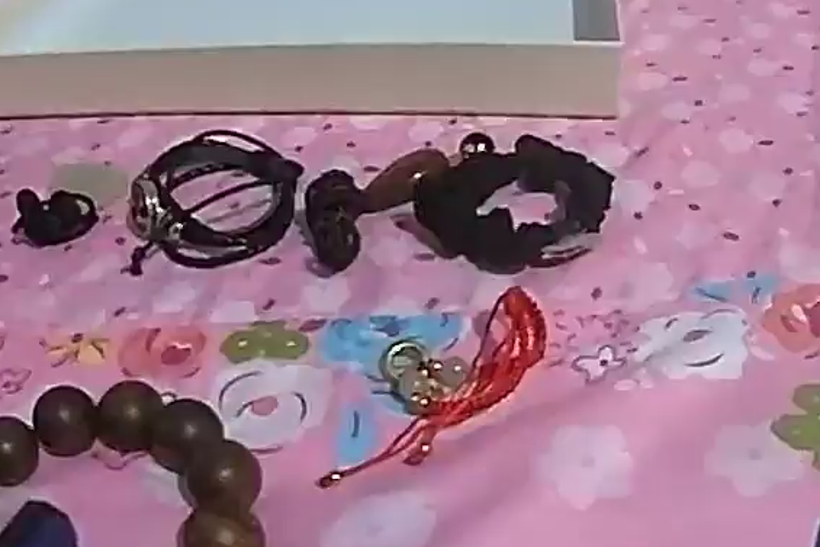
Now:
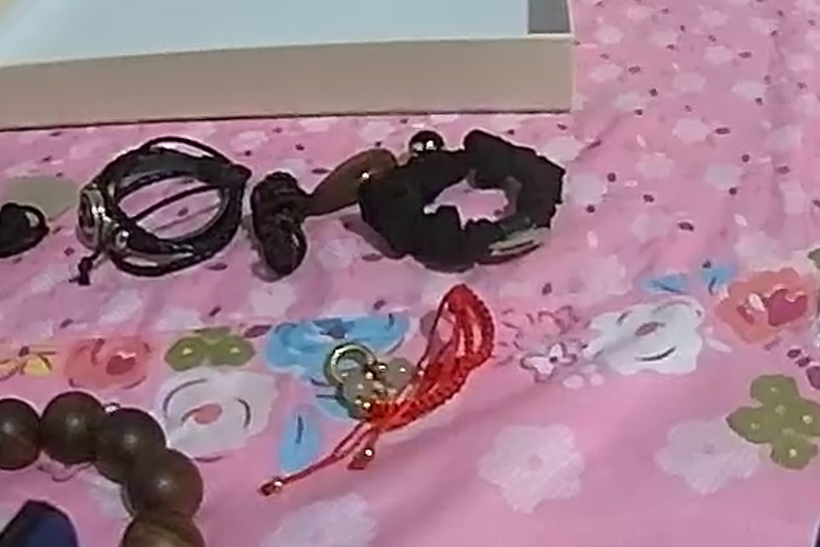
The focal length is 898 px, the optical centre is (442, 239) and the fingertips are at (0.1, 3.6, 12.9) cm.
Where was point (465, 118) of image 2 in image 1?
[514, 121]
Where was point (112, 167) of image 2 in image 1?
[164, 158]
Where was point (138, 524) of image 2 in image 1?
[200, 513]
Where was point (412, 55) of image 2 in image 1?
[460, 57]
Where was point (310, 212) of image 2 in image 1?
[364, 209]
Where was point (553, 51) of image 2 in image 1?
[601, 58]
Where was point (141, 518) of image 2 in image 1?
[203, 507]
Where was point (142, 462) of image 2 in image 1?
[202, 452]
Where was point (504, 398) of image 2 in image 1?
[557, 398]
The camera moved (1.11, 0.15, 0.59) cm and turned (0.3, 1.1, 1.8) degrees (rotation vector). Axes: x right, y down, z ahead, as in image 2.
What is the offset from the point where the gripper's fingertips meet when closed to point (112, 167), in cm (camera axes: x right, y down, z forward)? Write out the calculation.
Match in image 1: (164, 158)
Lens distortion: too large to triangulate
Depth by eye ≈ 32.2 cm
Right of the camera ≈ -12.4 cm
Down from the camera ≈ -2.7 cm
Offset = (right, down, depth) - fingertips = (-12.4, -2.7, 32.2) - (0.1, 3.6, 12.9) = (-12.5, -6.3, 19.3) cm
Would the fingertips close on that exact spot? no
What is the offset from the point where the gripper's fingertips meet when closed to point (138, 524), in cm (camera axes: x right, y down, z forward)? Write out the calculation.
Match in image 1: (200, 513)
Lens distortion: too large to triangulate
Depth by eye ≈ 18.9 cm
Right of the camera ≈ -6.9 cm
Down from the camera ≈ 6.5 cm
Offset = (right, down, depth) - fingertips = (-6.9, 6.5, 18.9) - (0.1, 3.6, 12.9) = (-7.0, 2.9, 6.0) cm
Would the fingertips close on that exact spot? no
